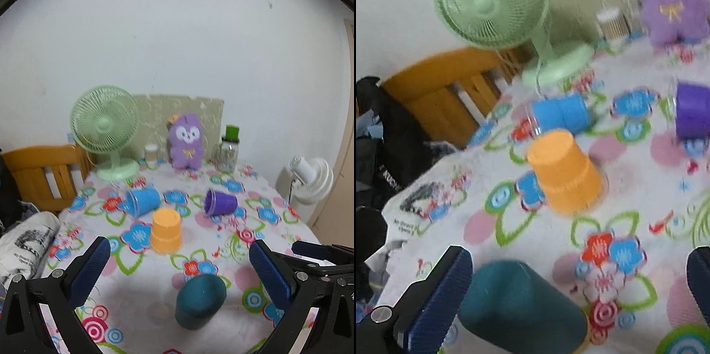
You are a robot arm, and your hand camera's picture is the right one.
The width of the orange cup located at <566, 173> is 62 millimetres.
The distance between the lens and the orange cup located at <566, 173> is 311 millimetres.
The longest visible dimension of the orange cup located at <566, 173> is 94 millimetres.
